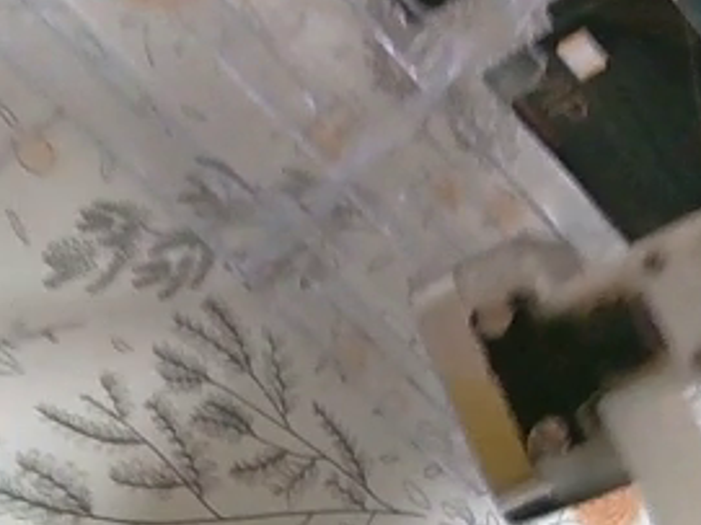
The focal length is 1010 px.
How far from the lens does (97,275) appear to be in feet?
0.772

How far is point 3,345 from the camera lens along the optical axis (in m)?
0.217

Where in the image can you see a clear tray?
(223, 1)

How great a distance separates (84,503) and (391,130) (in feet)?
0.485

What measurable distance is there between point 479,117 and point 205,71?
10.9 centimetres

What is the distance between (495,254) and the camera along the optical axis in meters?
0.155

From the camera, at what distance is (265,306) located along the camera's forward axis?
0.867ft

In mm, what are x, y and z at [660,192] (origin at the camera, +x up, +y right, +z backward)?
(19, 84, -275)

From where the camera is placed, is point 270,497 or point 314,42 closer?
point 270,497

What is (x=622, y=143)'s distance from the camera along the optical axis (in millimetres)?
269

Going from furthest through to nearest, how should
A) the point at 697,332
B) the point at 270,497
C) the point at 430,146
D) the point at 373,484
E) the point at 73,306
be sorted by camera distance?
the point at 430,146, the point at 373,484, the point at 270,497, the point at 73,306, the point at 697,332

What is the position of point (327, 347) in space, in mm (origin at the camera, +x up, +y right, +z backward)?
(-22, -7, -275)

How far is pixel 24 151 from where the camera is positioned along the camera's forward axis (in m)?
0.230

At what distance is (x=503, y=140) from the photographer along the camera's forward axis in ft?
1.136

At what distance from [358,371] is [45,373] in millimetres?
90

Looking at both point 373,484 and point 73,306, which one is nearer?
point 73,306

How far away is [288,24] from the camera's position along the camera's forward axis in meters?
0.295

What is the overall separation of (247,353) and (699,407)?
198 mm
